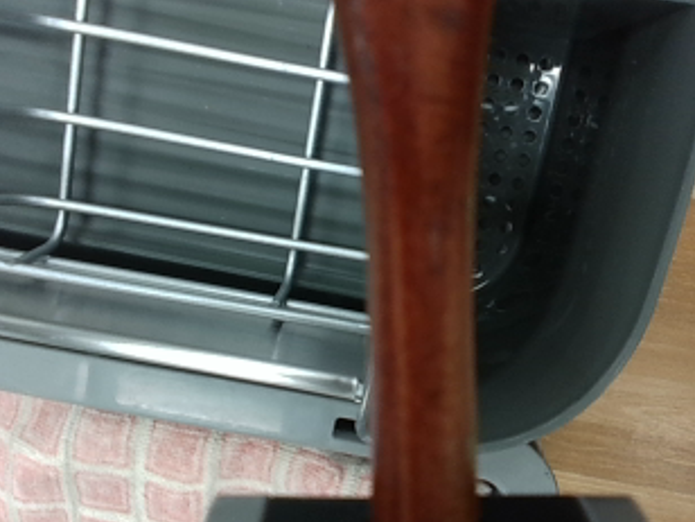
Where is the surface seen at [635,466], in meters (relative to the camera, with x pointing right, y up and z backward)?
(0.133, -0.095, -0.319)

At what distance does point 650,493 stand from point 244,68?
26.2cm

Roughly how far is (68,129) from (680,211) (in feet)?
0.66

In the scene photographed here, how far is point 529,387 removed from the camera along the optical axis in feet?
0.55

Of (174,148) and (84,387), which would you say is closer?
(84,387)

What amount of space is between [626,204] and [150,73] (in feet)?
0.58

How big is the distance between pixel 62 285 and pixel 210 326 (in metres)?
0.05

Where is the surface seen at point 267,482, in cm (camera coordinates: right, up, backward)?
(-2.5, -7.0, -22.0)

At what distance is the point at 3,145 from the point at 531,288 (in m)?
0.20

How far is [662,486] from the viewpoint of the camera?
0.32 metres

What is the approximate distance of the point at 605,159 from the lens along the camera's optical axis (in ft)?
0.60

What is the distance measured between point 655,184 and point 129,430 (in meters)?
0.16

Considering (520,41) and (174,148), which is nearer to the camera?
(520,41)

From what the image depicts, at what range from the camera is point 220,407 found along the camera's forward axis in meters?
0.19

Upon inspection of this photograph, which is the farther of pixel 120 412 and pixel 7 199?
pixel 7 199

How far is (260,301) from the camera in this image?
24.2 cm

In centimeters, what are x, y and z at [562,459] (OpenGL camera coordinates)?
(10.0, -9.2, -31.9)

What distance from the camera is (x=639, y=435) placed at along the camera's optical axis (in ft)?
1.03

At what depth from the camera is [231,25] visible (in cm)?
25.2

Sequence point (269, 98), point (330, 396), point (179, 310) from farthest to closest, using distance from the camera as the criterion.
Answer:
point (269, 98), point (179, 310), point (330, 396)

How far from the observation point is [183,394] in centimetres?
19.2

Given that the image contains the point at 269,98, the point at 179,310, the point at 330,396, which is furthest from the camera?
the point at 269,98

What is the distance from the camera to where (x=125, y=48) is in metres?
0.26
